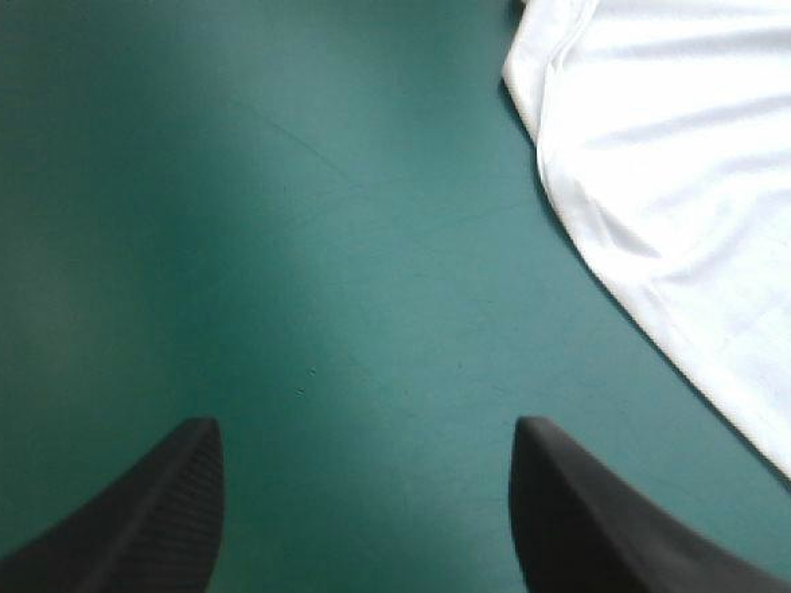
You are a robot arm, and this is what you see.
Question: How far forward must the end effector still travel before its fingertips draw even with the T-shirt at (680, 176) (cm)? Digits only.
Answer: 32

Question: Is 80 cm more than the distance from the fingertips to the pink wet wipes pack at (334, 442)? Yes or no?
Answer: not found

